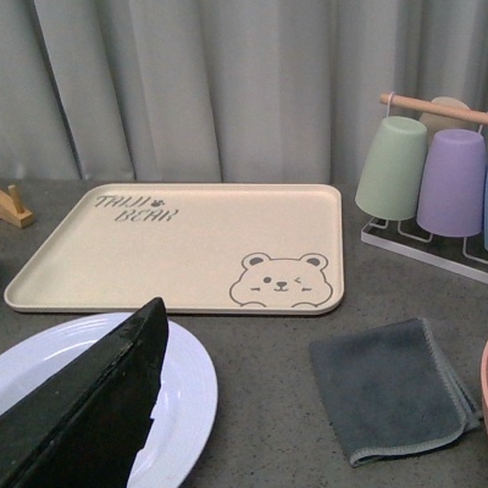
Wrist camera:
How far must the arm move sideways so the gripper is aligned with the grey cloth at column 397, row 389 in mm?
right 61
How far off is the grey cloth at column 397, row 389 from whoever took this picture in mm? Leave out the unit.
427
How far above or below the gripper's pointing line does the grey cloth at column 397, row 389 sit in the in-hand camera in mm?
down 288
